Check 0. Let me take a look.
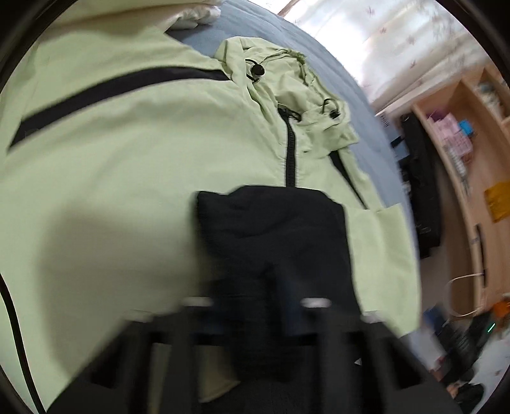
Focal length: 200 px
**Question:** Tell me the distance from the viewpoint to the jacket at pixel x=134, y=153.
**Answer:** Maybe 10.4 cm.

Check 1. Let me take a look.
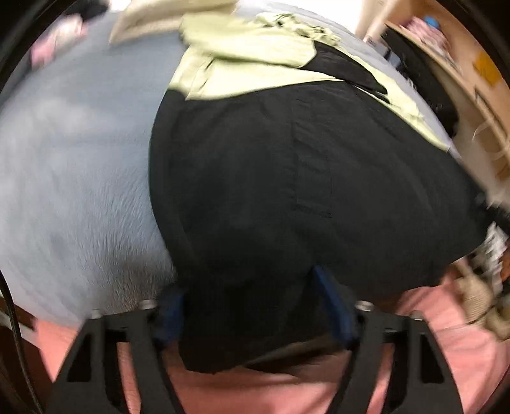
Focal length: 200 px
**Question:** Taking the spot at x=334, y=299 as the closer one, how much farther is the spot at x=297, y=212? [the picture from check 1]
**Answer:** Close to 5.0 cm.

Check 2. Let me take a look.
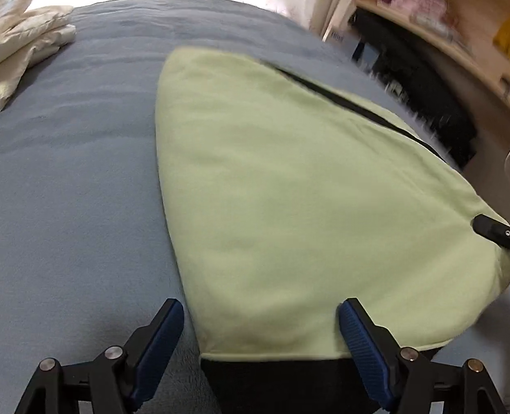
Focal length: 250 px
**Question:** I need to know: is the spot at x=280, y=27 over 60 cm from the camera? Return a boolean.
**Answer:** true

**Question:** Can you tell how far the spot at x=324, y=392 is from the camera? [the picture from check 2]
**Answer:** Somewhere near 9.1 cm.

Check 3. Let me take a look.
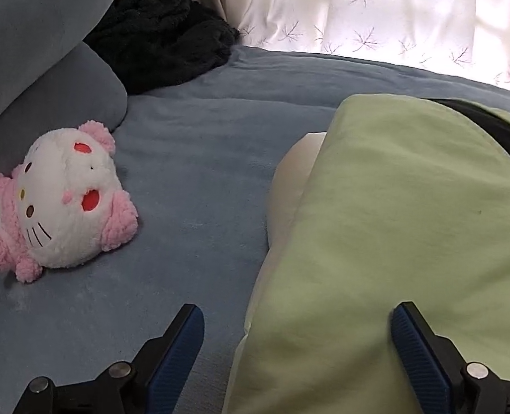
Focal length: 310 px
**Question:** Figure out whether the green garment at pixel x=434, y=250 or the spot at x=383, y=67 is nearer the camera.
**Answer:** That would be the green garment at pixel x=434, y=250.

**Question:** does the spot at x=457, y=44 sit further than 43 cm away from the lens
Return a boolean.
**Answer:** true

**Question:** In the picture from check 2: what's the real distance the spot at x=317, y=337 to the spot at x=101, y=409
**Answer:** Somewhere around 9.7 cm.

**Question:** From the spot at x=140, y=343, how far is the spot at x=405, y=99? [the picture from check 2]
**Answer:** Looks like 104.9 cm.

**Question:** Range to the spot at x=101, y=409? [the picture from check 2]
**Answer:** It's 3.8 cm away.

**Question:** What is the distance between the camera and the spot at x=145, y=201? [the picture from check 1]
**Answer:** Roughly 12.1 cm from the viewpoint.

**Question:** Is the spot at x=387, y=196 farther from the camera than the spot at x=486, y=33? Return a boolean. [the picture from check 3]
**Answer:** false

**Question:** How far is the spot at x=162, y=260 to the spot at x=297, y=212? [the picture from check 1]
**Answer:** I'd say 9.2 cm.

